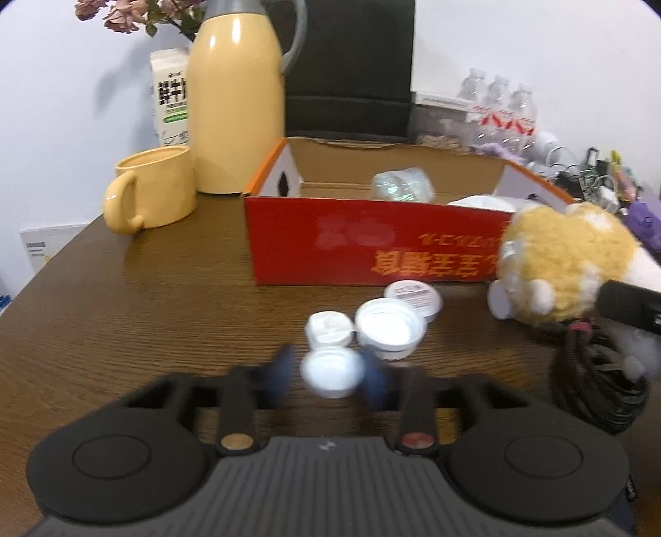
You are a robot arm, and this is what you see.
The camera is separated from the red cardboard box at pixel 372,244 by 8.1 inches.
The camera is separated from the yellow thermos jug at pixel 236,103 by 12.9 inches.
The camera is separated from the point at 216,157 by 14.1 inches.
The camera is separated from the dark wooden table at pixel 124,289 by 8.6 inches.
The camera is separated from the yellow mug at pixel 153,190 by 11.3 inches.
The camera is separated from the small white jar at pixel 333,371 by 5.1 inches.
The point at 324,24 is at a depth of 15.3 inches.
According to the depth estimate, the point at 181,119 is 16.3 inches from the camera.
